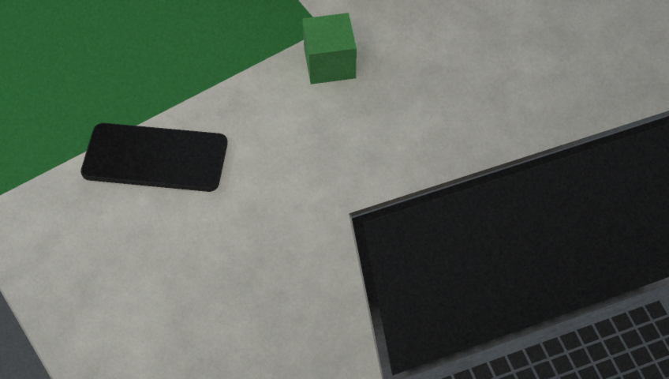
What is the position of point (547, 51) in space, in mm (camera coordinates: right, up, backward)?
(256, 166, -1113)

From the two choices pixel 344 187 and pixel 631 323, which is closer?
pixel 631 323

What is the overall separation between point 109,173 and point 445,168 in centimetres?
37.1

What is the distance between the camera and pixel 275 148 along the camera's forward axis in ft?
3.427

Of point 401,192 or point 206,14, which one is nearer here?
point 401,192

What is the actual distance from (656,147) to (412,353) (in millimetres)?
296

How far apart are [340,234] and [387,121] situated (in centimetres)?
15.6

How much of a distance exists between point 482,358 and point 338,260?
7.09 inches

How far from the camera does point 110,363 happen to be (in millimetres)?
914

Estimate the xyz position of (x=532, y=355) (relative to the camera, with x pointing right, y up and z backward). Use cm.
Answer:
(19.3, -16.1, -90.0)

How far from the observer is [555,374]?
89.0 centimetres

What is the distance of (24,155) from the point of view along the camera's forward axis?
1.042 m

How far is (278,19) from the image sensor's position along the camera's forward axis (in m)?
1.143

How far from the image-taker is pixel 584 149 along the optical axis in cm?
82.8

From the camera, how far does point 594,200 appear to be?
0.858 m

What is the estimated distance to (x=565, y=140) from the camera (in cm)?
104.6

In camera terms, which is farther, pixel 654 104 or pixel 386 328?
pixel 654 104
